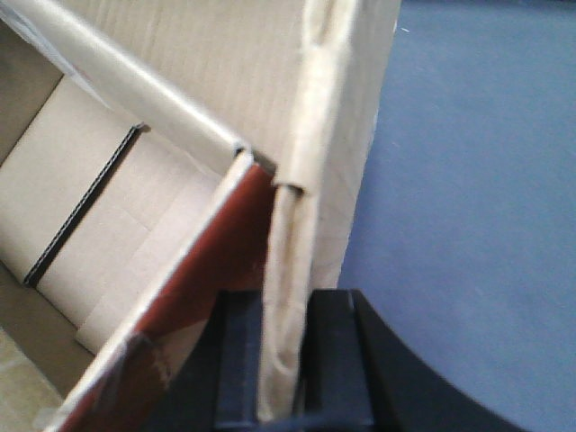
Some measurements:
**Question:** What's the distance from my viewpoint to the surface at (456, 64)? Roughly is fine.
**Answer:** 65 cm

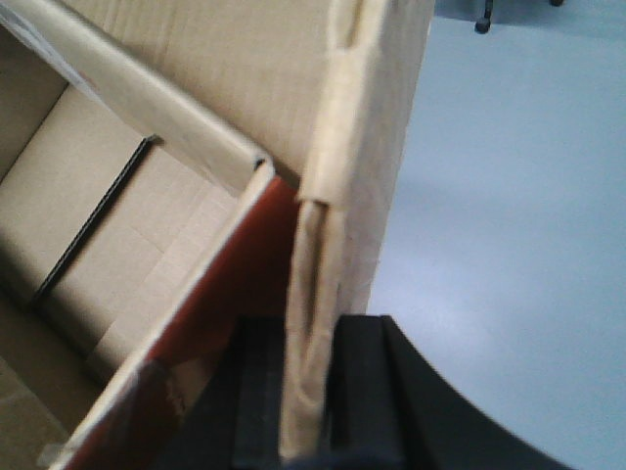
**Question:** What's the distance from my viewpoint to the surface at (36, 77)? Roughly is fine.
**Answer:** 32 cm

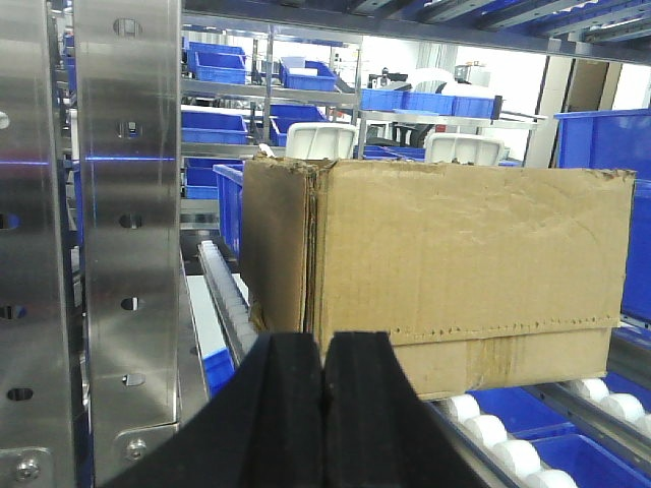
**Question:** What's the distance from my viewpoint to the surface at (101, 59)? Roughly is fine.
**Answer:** 24 cm

